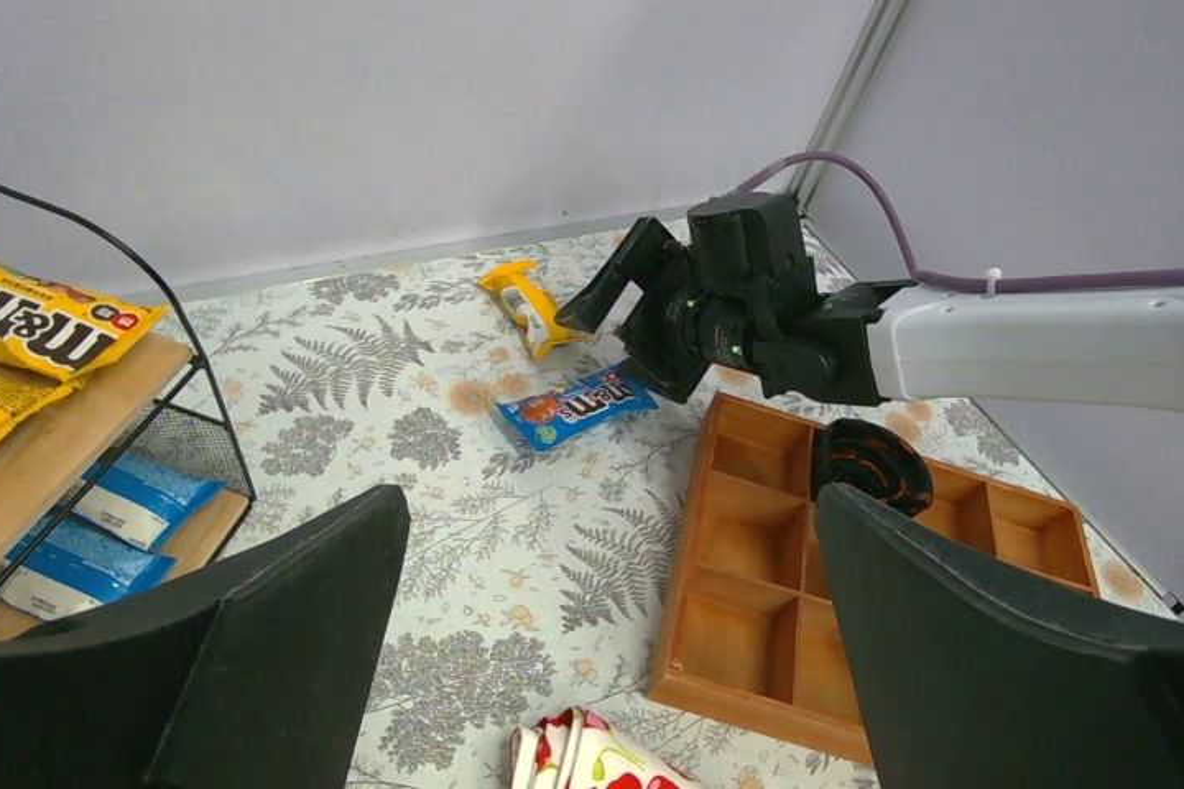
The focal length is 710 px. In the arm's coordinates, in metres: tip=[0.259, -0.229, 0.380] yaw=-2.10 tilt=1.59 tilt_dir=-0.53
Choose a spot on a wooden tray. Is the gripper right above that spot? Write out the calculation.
Wooden tray: pixel (750, 648)
Where the gripper would land: below the picture
Error right in the picture ≈ 0.183 m
Error up in the picture ≈ 0.123 m
Picture right, in the arm's axes = (cos(yaw), sin(yaw)) = (cos(-2.10), sin(-2.10)) = (-0.505, -0.863)
Picture up, in the arm's axes = (-sin(yaw), cos(yaw)) = (0.863, -0.505)
Move = error right * picture right + error up * picture up = 0.183 * (-0.505, -0.863) + 0.123 * (0.863, -0.505) = (0.014, -0.220) m
New position = tip + move = (0.259, -0.229) + (0.014, -0.220) = (0.273, -0.449) m
Length of the move = sqrt(0.014^2 + (-0.220)^2) = 0.220 m
Lined up (within 0.02 m)? 0.220 >= 0.02, so no
